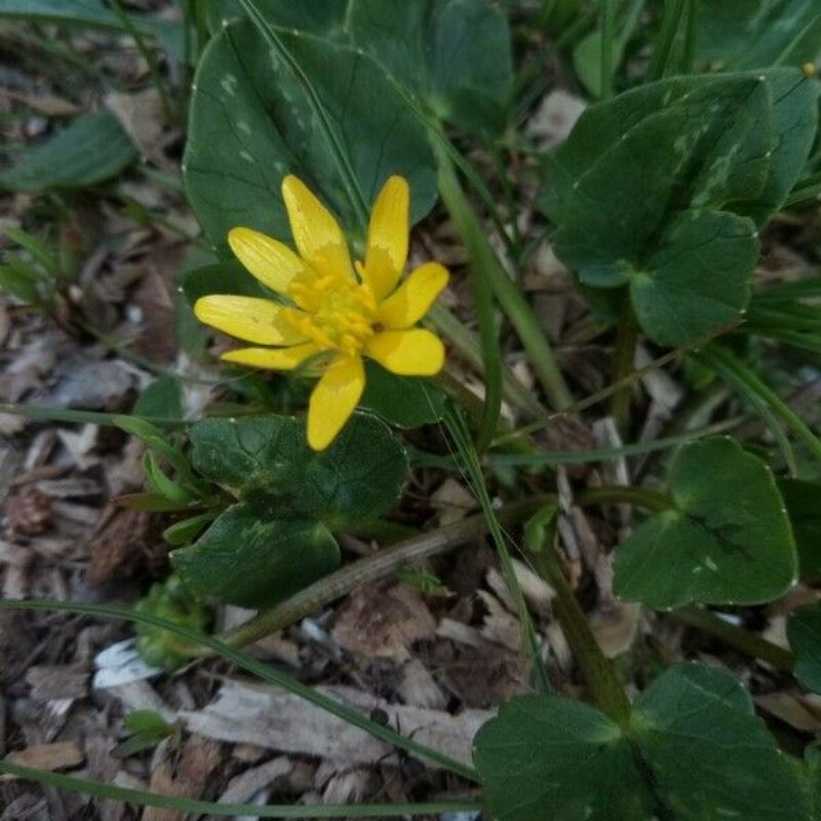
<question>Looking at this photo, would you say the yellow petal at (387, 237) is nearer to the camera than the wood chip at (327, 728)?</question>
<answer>Yes</answer>
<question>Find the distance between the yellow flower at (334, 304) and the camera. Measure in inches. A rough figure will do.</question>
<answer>Its depth is about 7 in.</answer>
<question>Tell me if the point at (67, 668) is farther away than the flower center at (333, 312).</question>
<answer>Yes</answer>
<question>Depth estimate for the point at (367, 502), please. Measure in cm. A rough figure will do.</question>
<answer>It's about 19 cm away.</answer>
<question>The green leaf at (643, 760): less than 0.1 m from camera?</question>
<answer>No</answer>
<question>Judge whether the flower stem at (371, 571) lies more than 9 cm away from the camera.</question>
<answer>Yes</answer>
